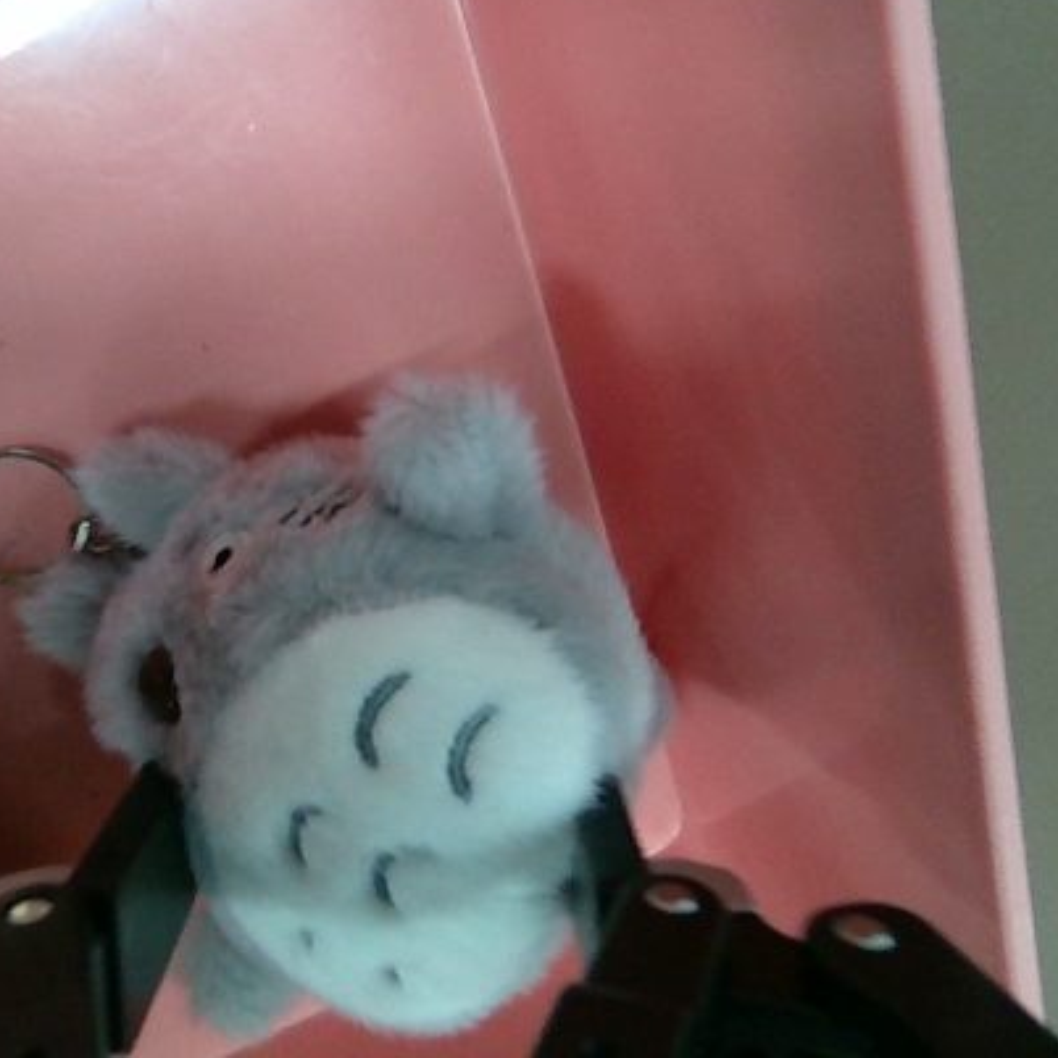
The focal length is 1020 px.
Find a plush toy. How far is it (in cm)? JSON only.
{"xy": [388, 675], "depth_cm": 12.7}
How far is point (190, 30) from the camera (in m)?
0.162
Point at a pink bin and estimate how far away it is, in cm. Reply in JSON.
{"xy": [53, 122], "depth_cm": 16.1}
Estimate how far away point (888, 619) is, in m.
0.121
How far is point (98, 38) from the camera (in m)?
0.159
